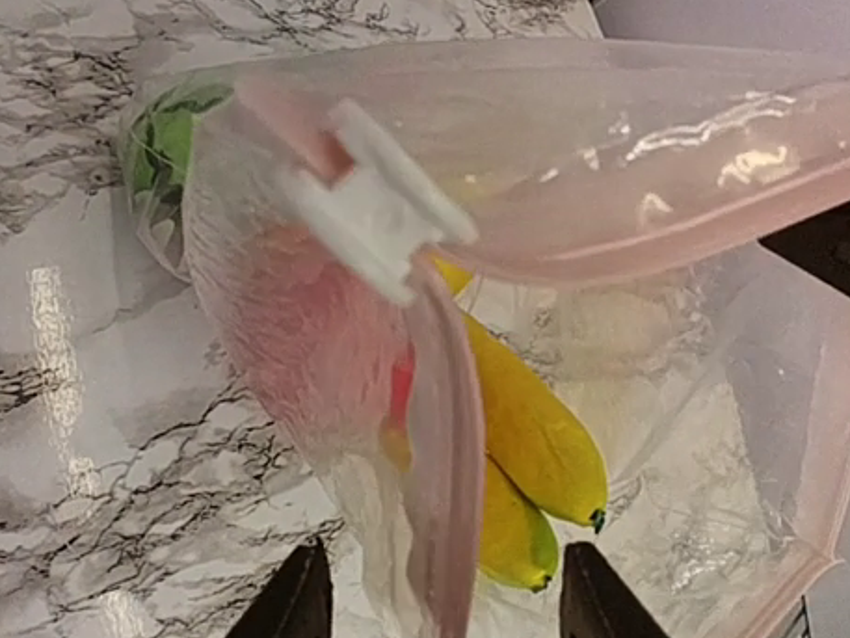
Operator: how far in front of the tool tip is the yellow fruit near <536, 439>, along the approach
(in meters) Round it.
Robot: about 0.09 m
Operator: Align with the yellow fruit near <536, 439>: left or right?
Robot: right
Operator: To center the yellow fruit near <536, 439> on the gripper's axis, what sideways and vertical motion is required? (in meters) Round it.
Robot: 0.03 m right, 0.06 m down
